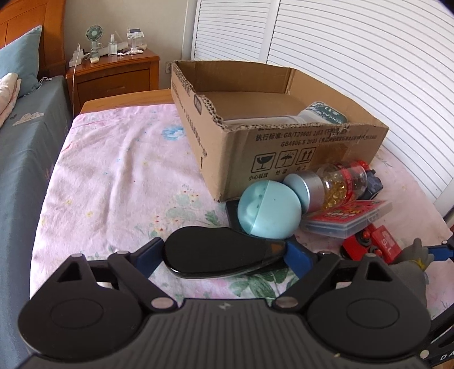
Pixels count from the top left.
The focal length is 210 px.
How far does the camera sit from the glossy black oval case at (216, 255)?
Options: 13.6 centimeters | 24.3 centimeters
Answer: 13.6 centimeters
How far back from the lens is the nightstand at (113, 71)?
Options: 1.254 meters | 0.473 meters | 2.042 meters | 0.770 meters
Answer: 0.770 meters
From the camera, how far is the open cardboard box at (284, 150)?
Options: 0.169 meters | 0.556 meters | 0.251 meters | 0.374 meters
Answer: 0.169 meters
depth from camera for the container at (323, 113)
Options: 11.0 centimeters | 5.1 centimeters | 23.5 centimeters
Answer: 23.5 centimeters
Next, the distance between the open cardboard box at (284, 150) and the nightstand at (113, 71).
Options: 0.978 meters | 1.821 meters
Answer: 0.978 meters
